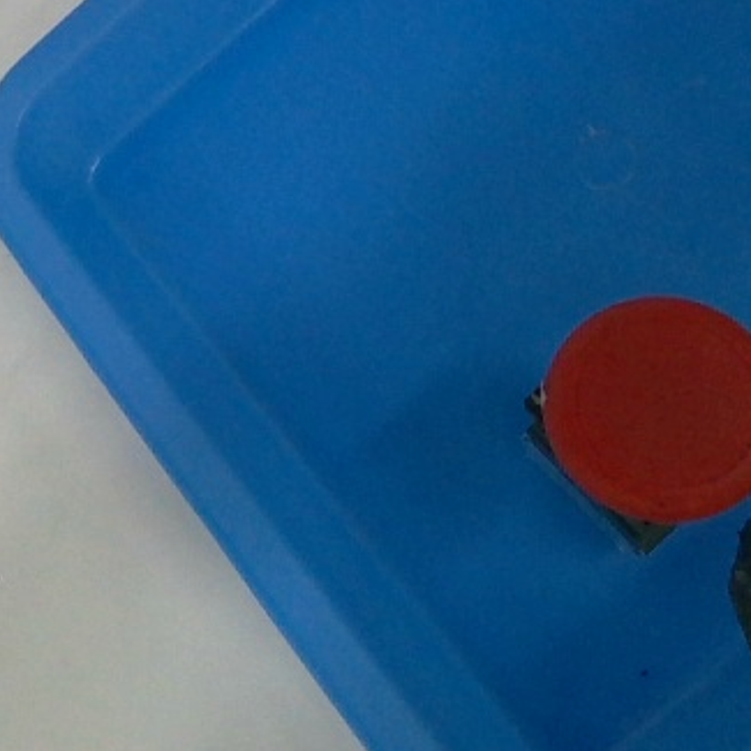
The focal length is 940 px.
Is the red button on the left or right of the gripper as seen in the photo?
Relative to the gripper, the red button is on the right.
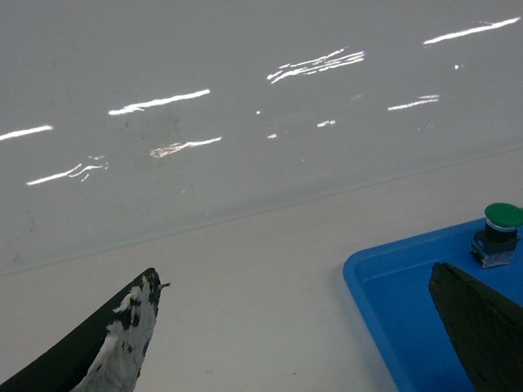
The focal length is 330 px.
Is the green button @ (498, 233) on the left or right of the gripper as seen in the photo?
Relative to the gripper, the green button @ (498, 233) is on the right.
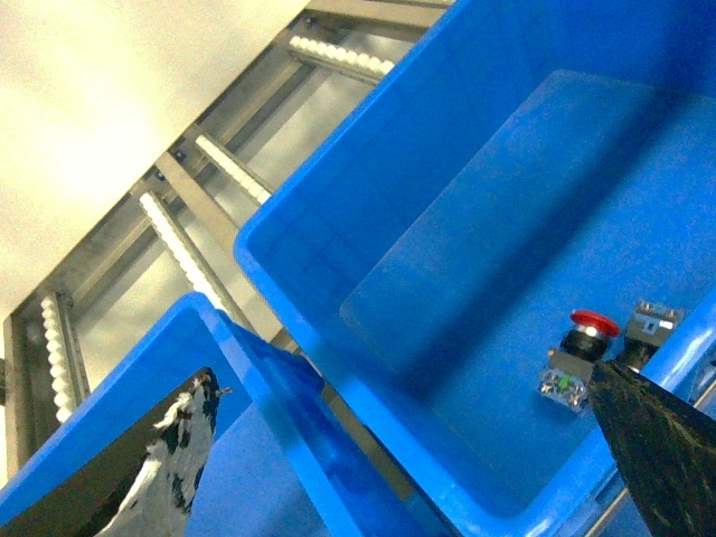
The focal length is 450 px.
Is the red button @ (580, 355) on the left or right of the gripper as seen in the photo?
Relative to the gripper, the red button @ (580, 355) is on the right.
